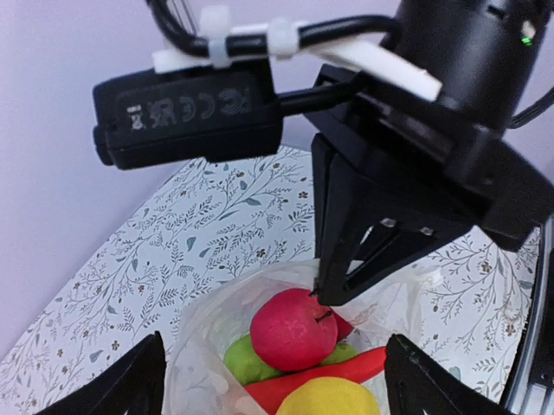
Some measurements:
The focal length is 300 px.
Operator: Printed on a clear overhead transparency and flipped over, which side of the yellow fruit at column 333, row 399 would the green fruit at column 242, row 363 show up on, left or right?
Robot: right
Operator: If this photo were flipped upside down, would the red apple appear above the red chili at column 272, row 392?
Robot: no
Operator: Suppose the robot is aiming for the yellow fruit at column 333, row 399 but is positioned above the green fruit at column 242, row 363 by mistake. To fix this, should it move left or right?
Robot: right
